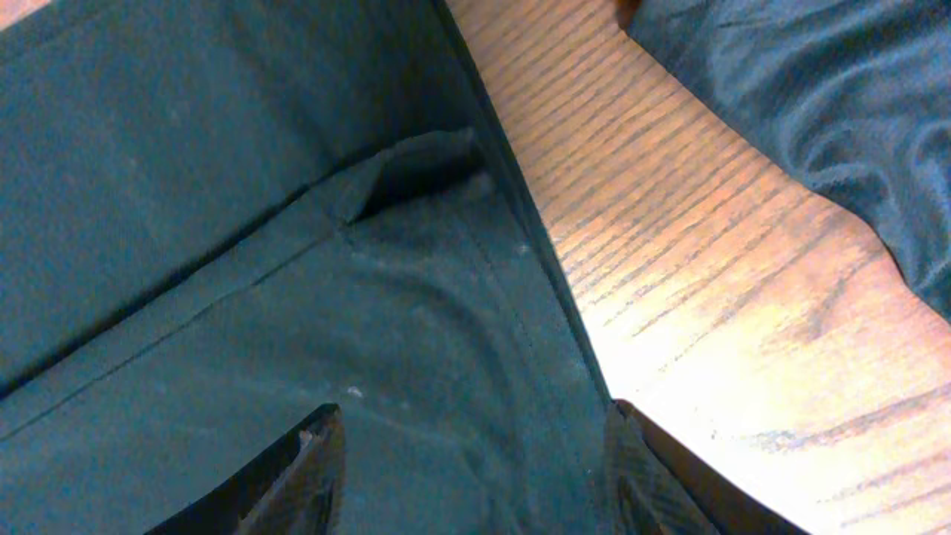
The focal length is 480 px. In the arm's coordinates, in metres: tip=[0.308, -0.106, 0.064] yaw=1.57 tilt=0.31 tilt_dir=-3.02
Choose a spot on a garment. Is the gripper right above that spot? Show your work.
Garment: pixel (820, 73)
Where the gripper would land: (480, 339)
Gap right in the picture ≈ 0.095 m
Gap up in the picture ≈ 0.084 m
Picture right, in the arm's axes = (cos(yaw), sin(yaw)) = (cos(1.57), sin(1.57)) = (0.001, 1.000)
Picture up, in the arm's axes = (-sin(yaw), cos(yaw)) = (-1.000, 0.001)
Move = gap right × picture right + gap up × picture up = 0.095 × (0.001, 1.000) + 0.084 × (-1.000, 0.001) = (-0.084, 0.095) m
Target = tip + move = (0.308, -0.106) + (-0.084, 0.095) = (0.224, -0.011) m
Length of the move = √((-0.084)² + 0.095²) = 0.127 m
Lined up (within 0.02 m)? 0.127 ≥ 0.02, so no
